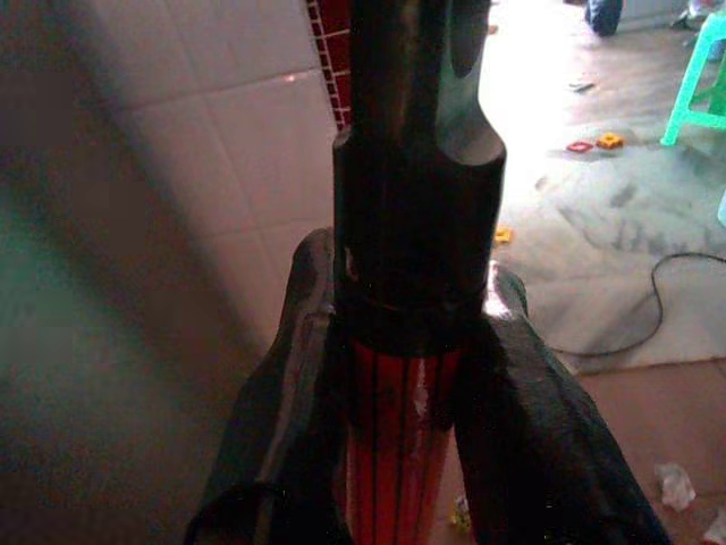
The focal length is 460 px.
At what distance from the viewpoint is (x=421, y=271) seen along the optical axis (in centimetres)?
6.1

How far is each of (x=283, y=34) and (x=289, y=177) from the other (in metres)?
0.219

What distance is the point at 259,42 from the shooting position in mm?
625

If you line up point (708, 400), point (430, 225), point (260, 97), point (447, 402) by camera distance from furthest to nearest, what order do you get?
point (708, 400) → point (260, 97) → point (447, 402) → point (430, 225)

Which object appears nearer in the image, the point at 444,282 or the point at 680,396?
the point at 444,282

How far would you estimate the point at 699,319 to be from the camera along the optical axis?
1.076 metres

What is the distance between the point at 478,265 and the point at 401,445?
0.125ft

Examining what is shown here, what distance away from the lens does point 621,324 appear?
111.7 centimetres

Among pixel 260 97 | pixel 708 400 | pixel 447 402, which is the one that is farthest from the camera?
pixel 708 400

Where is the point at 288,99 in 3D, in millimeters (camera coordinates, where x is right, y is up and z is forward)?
(-115, 246, 677)

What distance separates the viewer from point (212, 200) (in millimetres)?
797

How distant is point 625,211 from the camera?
57.44 inches

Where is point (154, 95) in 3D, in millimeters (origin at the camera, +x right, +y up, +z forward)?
(-313, 252, 680)

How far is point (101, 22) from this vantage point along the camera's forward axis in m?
0.617

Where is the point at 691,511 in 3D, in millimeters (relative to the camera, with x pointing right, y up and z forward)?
(542, -409, 778)

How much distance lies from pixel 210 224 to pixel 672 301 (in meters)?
1.086

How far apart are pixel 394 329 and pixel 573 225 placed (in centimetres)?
154.5

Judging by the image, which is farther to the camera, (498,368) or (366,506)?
(366,506)

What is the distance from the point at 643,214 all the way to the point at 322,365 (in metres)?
1.618

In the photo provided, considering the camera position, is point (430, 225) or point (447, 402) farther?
point (447, 402)

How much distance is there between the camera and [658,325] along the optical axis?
1090mm

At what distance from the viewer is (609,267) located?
1280 mm

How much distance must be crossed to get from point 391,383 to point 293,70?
2.145 ft
